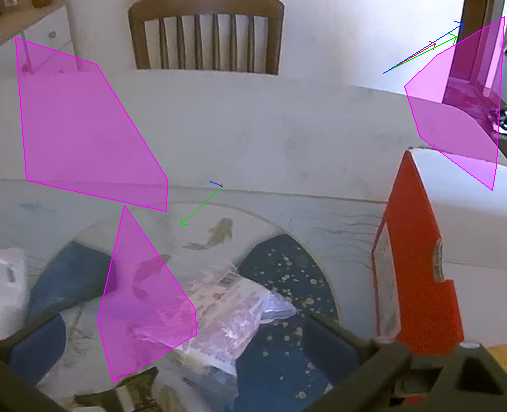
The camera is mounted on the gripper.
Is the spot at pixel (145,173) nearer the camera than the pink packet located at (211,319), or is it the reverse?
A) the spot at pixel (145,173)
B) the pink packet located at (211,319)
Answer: B)
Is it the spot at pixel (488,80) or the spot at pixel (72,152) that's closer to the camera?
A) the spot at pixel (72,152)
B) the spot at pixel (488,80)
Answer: A)
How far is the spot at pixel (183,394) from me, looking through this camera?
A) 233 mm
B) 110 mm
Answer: A)
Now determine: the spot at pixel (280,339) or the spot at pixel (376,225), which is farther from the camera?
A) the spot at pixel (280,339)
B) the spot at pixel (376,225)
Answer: B)
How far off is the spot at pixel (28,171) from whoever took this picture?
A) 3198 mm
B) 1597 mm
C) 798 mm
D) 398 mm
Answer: D)
